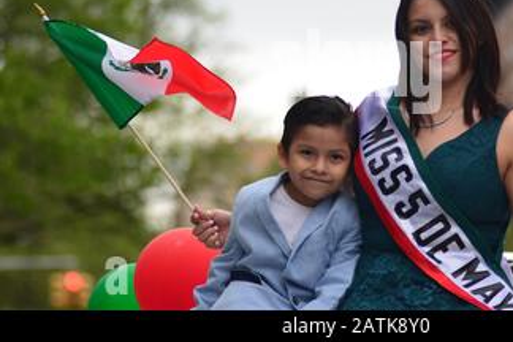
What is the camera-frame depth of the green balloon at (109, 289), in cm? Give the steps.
Edges: (86, 305), (139, 305)
Real size across the view ≈ 22.1 cm
Size in pixels = 139 - 86 = 53 px
Focal length ≈ 2110 px
Distance = focal length · real size / size in pixels = 2110 · 22.1 / 53 = 879.8 cm
